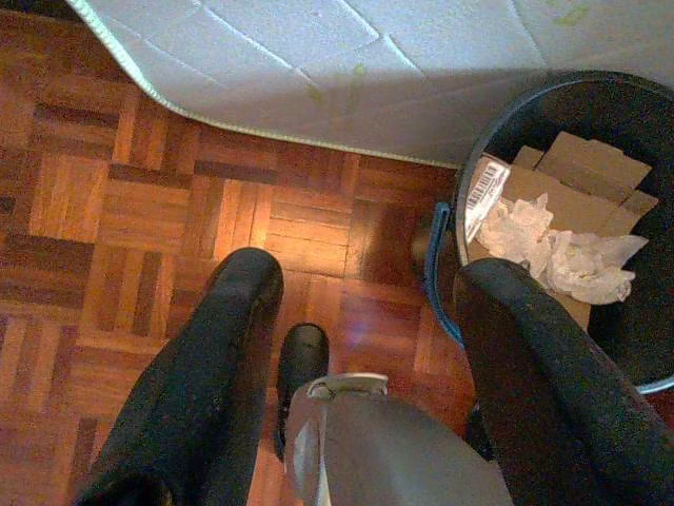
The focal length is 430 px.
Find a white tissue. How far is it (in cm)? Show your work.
Position in the image: (579, 266)
Opposite edges: (487, 215), (632, 279)
Size in pixels = √((632 - 487)² + (279 - 215)²) = 158 px
Actual size ≈ 17.3 cm
Distance = focal length · actual size / size in pixels = 430 · 17.3 / 158 = 47.1 cm
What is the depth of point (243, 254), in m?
0.102
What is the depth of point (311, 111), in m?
0.532
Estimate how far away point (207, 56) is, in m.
0.421
